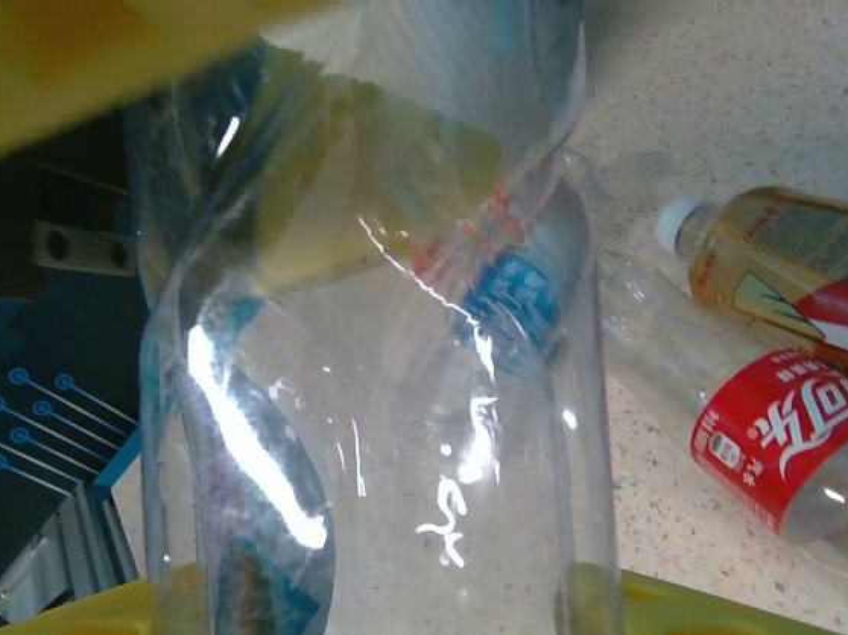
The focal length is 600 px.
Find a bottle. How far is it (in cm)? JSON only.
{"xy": [780, 259], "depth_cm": 24.3}
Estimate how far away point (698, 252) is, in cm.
28.0
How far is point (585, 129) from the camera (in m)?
0.47
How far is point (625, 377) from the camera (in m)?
0.33
